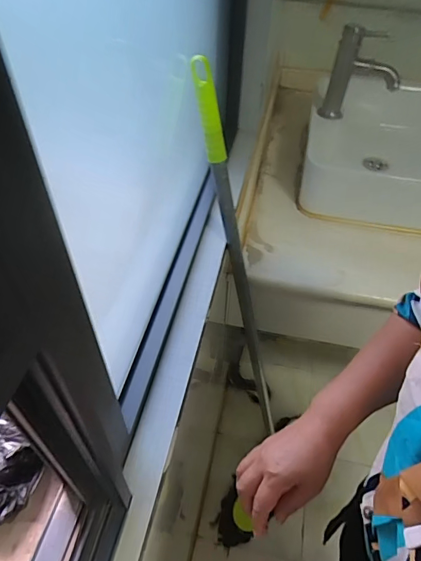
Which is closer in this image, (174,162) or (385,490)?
(385,490)

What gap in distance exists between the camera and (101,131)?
2.341 ft

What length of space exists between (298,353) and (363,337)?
713 millimetres

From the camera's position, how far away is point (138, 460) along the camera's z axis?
18.62 inches

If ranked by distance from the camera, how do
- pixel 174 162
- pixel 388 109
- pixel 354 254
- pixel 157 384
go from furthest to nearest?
pixel 388 109 → pixel 354 254 → pixel 174 162 → pixel 157 384

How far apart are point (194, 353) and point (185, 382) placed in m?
0.046

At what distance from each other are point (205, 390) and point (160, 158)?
37.69 inches

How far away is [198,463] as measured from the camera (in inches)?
51.35

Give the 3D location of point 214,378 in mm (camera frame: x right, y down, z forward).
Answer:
(14, 350, 1458)

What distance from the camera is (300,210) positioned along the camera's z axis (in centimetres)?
96.1

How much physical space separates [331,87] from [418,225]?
0.396 metres

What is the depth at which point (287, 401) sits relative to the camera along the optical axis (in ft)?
5.037

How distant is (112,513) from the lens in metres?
0.408

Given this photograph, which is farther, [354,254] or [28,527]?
[354,254]

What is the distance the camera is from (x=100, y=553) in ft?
1.291

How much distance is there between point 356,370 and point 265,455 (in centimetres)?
14.4

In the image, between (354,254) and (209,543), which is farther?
(209,543)

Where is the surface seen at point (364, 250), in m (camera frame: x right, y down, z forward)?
(0.330, -0.065, 0.883)

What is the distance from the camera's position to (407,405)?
0.304m

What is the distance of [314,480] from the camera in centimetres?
45.6

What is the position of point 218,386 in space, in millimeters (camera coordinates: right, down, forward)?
(30, 383, 1486)

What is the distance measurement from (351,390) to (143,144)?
0.537 metres

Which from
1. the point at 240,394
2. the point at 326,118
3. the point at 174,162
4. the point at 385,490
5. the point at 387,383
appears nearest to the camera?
the point at 385,490
